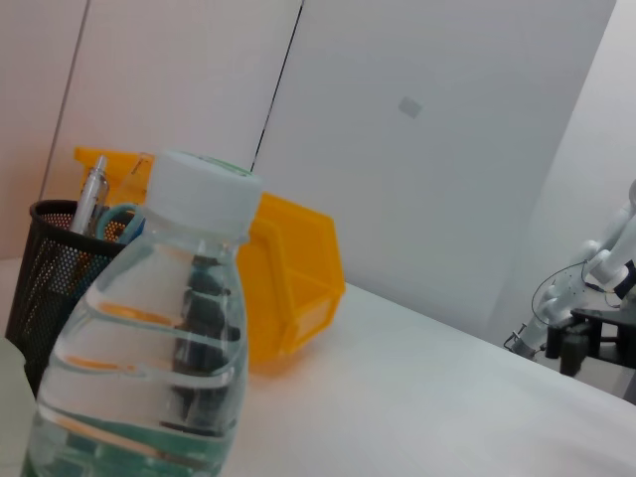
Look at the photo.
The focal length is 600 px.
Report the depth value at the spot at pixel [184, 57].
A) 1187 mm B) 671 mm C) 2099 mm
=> B
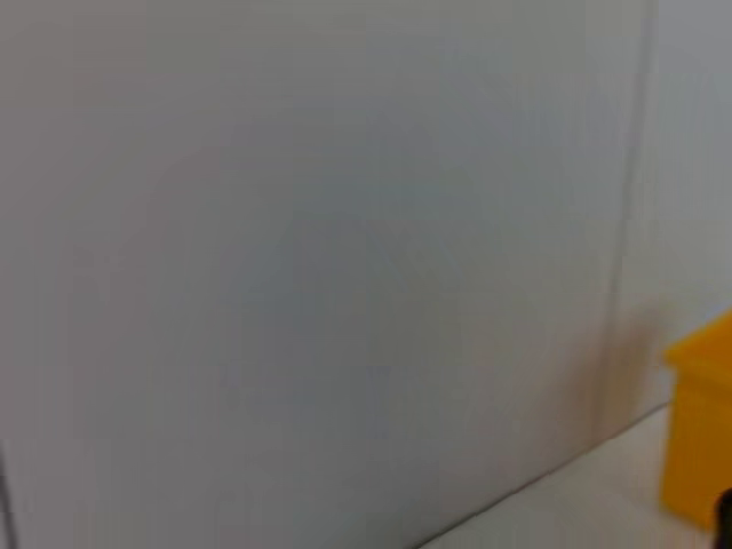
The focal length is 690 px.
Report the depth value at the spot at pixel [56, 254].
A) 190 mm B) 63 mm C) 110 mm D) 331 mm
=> D
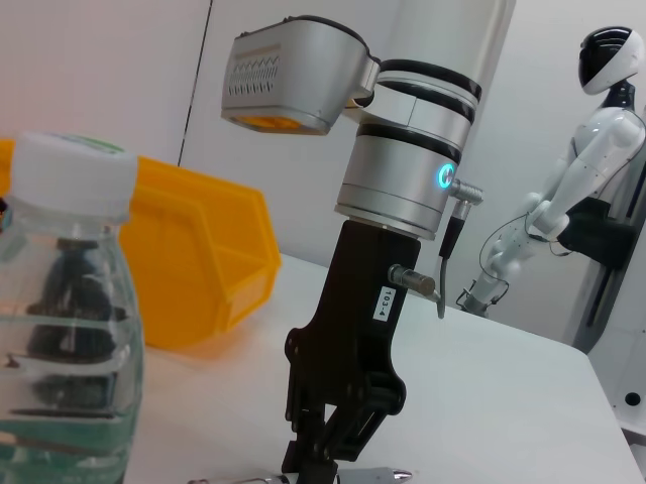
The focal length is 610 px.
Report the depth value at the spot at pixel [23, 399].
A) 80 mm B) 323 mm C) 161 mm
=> C
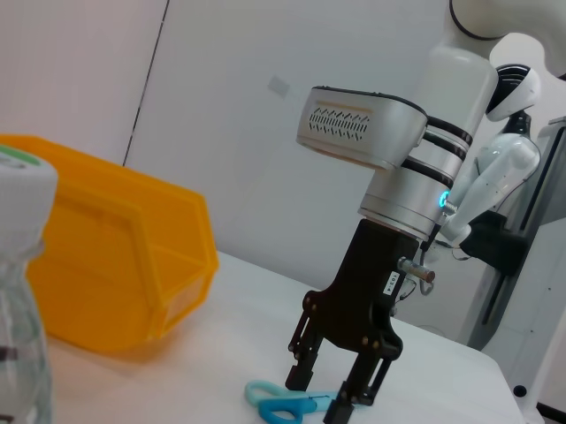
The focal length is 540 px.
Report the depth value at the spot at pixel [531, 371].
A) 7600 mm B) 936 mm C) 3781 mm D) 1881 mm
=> D
